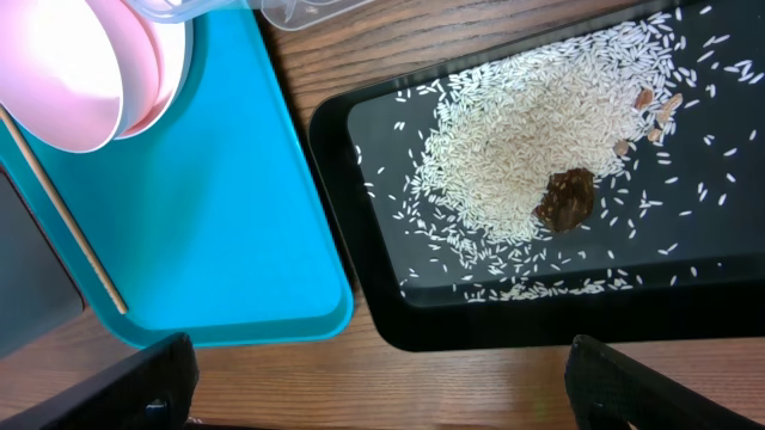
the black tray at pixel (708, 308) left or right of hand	Right.
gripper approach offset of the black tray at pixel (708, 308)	12 cm.
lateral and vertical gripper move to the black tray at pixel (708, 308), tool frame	Right 20 cm, then down 8 cm.
